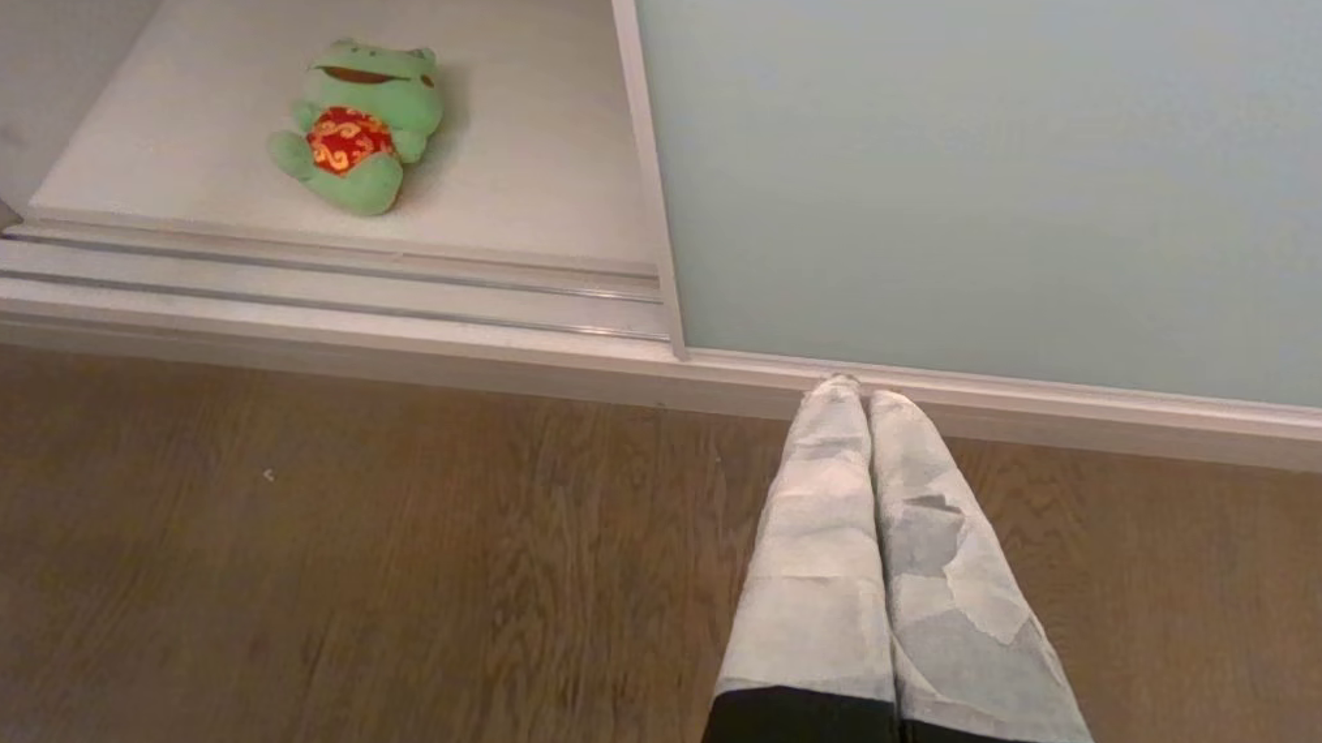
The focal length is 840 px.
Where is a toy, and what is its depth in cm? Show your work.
Location: (369, 107)
Opposite edges: (319, 195), (399, 51)
Span in pixels = sqrt((399 - 319)**2 + (195 - 51)**2) = 165 px
Physical span ~ 15.2 cm
Depth = focal length * physical span / span in pixels = 840 * 15.2 / 165 = 77.4 cm
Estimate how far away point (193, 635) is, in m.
0.671
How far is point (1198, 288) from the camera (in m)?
0.581
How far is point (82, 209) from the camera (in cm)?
76.1
